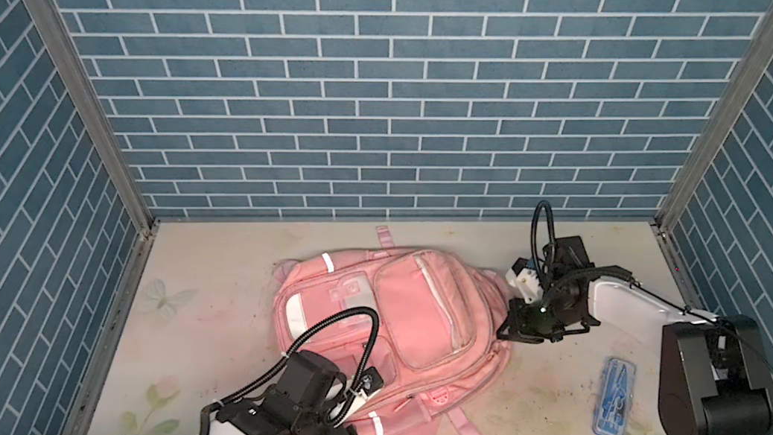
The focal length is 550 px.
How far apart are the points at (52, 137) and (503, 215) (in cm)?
91.3
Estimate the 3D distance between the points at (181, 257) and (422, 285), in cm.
53.9
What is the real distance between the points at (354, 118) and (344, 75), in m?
0.094
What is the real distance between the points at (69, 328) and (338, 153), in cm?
60.4
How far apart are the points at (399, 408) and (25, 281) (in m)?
0.625
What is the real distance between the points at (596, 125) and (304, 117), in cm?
57.4
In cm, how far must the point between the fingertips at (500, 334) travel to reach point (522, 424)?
16.0
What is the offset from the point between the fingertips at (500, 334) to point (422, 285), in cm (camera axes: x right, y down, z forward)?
-14.0, -8.8, -0.1
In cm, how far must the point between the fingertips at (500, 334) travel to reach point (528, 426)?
16.5
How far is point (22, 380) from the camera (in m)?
0.848
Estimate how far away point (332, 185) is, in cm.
120.7
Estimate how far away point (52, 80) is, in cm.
94.0
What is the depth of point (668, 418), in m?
0.570
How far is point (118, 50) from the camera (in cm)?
96.1
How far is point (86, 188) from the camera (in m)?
1.046
